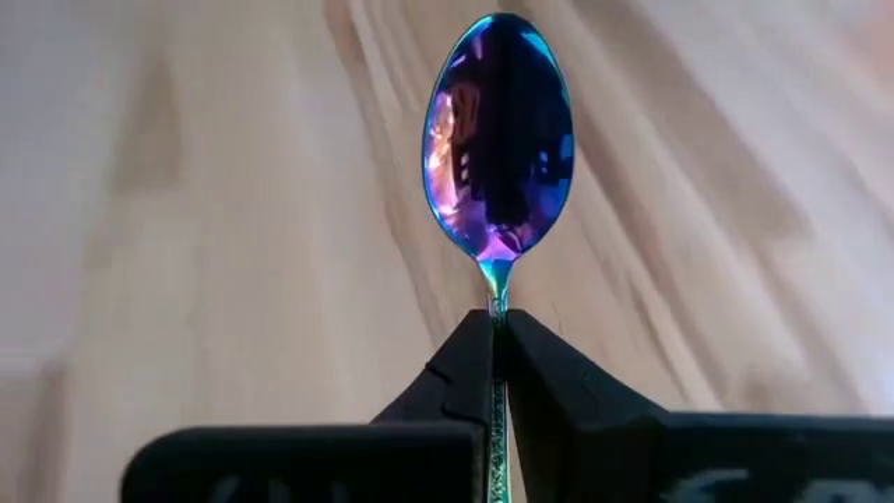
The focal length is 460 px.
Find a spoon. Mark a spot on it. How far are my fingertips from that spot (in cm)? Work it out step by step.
Where the fingertips would meet: pixel (499, 330), depth ≈ 10.9 cm
Spoon: pixel (497, 137), depth ≈ 11.0 cm
Forward = object depth − fingertip depth = 11.0 − 10.9 = 0.1 cm
Right of the fingertips ≈ 0.0 cm
Down from the fingertips ≈ -4.6 cm
Distance = √(forward² + right² + down²) = √(0.1² + 0.0² + (-4.6)²) = 4.6 cm
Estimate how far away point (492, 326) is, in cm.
9.5
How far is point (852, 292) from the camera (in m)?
0.185
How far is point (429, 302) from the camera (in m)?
0.173
